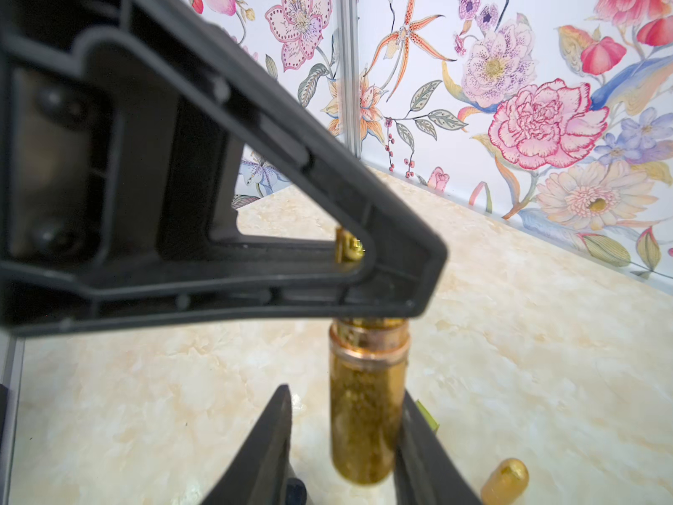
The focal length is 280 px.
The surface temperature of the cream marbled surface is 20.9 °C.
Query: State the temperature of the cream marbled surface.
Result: The cream marbled surface is at 20.9 °C.
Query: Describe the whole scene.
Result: A black gripper is over a cream, marbled surface, with a shiny gold cylinder with a coppery band between its fingers. A smaller gold piece, something yellow-green and a dark rounded object are also on the surface. Behind it are white panels covered with colourful painted-style flowers and leaves.
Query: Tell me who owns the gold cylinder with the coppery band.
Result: Can't tell from the photo.
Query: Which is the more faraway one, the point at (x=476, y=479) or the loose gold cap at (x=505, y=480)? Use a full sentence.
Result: In terms of distance to the camera, between the point at (x=476, y=479) and the loose gold cap at (x=505, y=480) the larger belongs to the point at (x=476, y=479).
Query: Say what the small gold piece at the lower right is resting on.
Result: The cream marbled surface.
